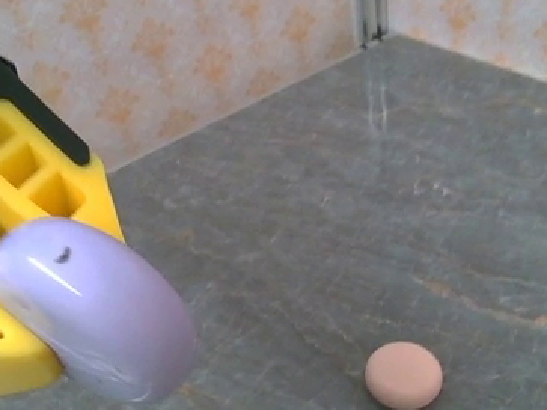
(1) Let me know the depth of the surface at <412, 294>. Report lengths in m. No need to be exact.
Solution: 0.46m.
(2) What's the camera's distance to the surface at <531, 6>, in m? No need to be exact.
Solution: I'd say 0.69m.
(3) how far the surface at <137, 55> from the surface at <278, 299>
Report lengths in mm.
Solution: 404mm or so.
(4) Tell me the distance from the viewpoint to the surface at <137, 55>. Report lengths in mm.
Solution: 735mm or so.
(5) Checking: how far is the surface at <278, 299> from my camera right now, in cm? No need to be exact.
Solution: Its depth is about 48cm.
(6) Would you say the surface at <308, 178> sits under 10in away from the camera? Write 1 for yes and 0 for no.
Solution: 0
